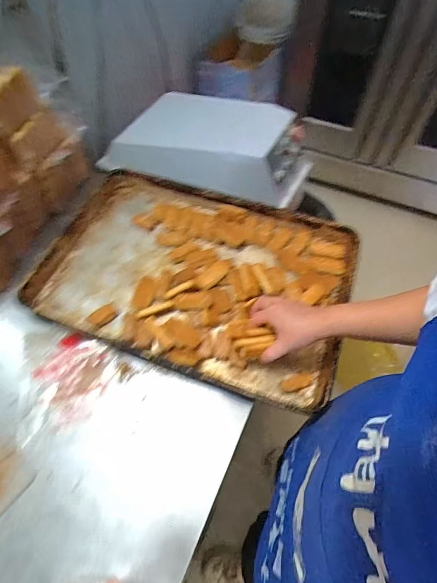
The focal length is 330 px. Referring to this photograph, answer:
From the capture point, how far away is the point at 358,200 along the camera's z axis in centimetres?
180.5

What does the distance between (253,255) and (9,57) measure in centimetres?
89.7

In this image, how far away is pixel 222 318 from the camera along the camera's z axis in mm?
631

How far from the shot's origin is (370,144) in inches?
63.32

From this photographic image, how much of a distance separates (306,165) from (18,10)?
2.569ft

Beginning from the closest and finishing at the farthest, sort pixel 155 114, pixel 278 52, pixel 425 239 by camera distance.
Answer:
pixel 155 114 < pixel 278 52 < pixel 425 239

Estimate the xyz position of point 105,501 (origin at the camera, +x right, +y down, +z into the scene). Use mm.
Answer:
(-173, 322, 513)

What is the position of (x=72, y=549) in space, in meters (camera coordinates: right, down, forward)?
(-0.208, 0.367, 0.476)

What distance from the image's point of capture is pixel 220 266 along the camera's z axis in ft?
2.247

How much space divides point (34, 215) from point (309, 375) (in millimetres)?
710

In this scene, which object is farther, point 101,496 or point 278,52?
point 278,52

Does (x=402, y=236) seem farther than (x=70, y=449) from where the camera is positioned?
Yes

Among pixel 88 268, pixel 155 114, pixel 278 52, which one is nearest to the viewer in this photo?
pixel 88 268

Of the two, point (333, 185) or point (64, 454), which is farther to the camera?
point (333, 185)

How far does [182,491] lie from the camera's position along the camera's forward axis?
0.534 m

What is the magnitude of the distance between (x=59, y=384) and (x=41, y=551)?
240 mm

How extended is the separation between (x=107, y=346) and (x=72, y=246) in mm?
257

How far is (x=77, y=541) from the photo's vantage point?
48.3cm

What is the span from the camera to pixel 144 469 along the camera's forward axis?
21.46 inches

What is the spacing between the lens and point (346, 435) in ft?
1.295

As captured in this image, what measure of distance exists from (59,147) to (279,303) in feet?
2.033

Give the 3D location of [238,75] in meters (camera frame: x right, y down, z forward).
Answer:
(0.076, -0.843, 1.306)

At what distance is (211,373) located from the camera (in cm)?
60.0
